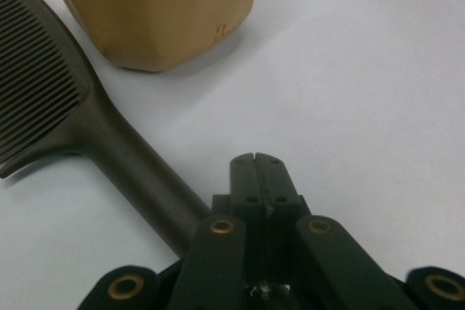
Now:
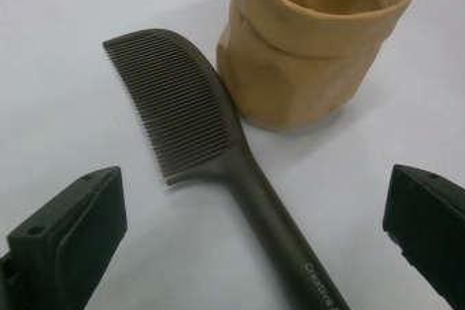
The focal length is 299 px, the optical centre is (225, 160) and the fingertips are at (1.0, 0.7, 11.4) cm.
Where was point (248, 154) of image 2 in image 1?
[109, 106]
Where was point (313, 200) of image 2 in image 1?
[212, 150]
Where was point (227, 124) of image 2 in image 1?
[72, 72]
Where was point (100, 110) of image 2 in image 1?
out of view
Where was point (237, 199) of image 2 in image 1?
[103, 168]
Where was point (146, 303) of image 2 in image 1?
out of view
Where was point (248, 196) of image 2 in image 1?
[113, 163]
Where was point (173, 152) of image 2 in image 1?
[0, 131]
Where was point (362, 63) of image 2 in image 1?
out of view
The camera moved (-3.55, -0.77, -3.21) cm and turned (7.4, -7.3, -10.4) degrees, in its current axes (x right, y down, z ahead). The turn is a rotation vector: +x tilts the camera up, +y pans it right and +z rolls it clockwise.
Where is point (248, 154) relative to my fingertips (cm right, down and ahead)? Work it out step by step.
In image 1: (109, 106)
Lens distortion: small
Corrected for the turn = (109, 106) rotated by (-7.4, 7.3, 10.4) degrees = (160, 131)
Disparity in x = 160 - 248 = -88 px
Pixels from centre = 160 - 225 = -65 px
Depth = (focal length · move right - pixels from centre · move ahead) / disparity = (299 · (-3.55) - (-65) · (-3.21)) / (-88) = (-1061.45 - 208.65) / (-88) = -1270.1 / (-88) = 14.4 cm
Right of the camera = (x - centre x) · depth / focal length = (248 - 225) · 14.4 / 299 = 1.1 cm
Down from the camera = (y - centre y) · depth / focal length = (154 - 160) · 14.4 / 299 = -0.3 cm
Offset = (right, down, depth) - fingertips = (1.1, -0.3, 14.4) - (1.0, 0.7, 11.4) = (0.1, -1.0, 3.0) cm
Between the fingers? no
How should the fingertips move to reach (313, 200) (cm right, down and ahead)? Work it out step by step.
In image 1: (212, 150)
Lens distortion: small
Corrected for the turn = (212, 150) rotated by (-7.4, 7.3, 10.4) degrees = (249, 190)
Disparity in x = 249 - 313 = -64 px
Pixels from centre = 249 - 225 = 24 px
Depth = (focal length · move right - pixels from centre · move ahead) / disparity = (299 · (-3.55) - 24 · (-3.21)) / (-64) = (-1061.45 - (-77.04)) / (-64) = -984.41 / (-64) = 15.4 cm
Right of the camera = (x - centre x) · depth / focal length = (313 - 225) · 15.4 / 299 = 4.5 cm
Down from the camera = (y - centre y) · depth / focal length = (200 - 160) · 15.4 / 299 = 2.1 cm
Offset = (right, down, depth) - fingertips = (4.5, 2.1, 15.4) - (1.0, 0.7, 11.4) = (3.5, 1.4, 4.0) cm
Between the fingers? no
